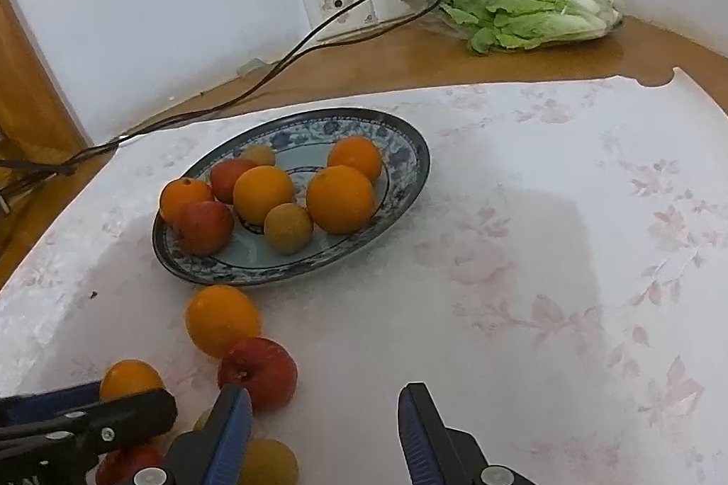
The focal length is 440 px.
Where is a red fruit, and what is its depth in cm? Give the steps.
Location: (256, 364)
Opposite edges: (230, 350), (292, 396)
Apparent size = √((292 - 230)² + (396 - 350)²) = 77 px
Real size ≈ 3.0 cm
Depth = focal length × real size / apparent size = 440 × 3.0 / 77 = 17.1 cm
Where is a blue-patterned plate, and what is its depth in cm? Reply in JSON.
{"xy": [300, 138], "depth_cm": 31.2}
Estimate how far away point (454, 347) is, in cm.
17.4
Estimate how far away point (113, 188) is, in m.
0.370
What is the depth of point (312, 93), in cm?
40.6
